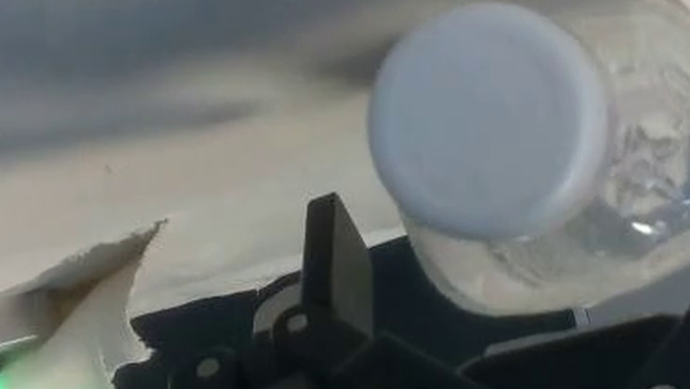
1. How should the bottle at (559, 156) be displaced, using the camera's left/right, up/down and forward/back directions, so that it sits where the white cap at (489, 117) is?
Left: 9 millimeters; up: 5 millimeters; forward: 2 millimeters.
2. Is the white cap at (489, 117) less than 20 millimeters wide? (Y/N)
N.
